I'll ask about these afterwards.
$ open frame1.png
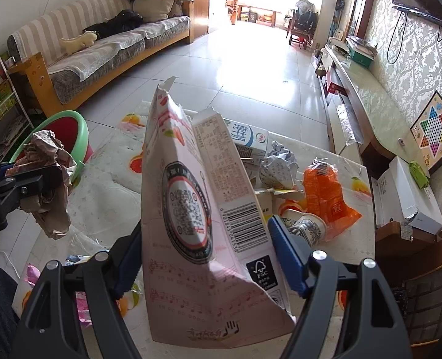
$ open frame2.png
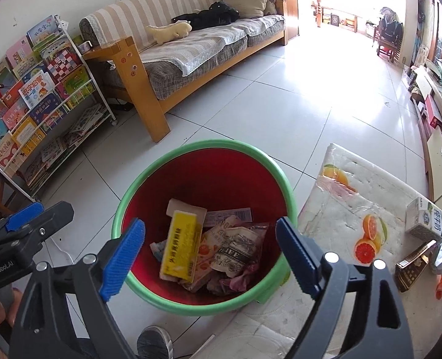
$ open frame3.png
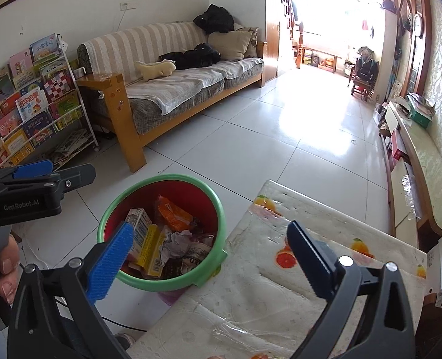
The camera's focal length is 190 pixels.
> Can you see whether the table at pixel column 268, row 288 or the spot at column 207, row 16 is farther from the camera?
The spot at column 207, row 16
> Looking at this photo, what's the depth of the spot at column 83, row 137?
115.3 centimeters
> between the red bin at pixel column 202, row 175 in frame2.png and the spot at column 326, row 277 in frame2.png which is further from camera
The red bin at pixel column 202, row 175 in frame2.png
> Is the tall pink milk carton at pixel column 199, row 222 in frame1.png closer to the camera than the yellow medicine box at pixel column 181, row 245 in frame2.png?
Yep
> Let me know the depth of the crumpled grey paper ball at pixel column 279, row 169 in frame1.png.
23.3 centimeters
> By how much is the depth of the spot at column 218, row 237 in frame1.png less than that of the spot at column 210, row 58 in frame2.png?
84.9 centimeters
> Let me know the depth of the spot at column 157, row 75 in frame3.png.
123.2 centimeters
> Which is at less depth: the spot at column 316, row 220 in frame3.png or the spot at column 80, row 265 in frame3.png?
The spot at column 80, row 265 in frame3.png
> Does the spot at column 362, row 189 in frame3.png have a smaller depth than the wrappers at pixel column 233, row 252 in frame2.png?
Nope
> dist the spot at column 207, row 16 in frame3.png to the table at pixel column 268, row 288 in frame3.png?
241.8 centimeters
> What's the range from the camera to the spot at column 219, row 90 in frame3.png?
138.7 centimeters
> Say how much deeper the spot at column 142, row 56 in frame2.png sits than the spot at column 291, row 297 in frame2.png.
74.0 centimeters
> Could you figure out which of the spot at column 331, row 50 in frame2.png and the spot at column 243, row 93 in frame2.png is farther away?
The spot at column 331, row 50 in frame2.png
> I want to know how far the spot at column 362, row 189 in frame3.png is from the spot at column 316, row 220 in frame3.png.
95.1 centimeters
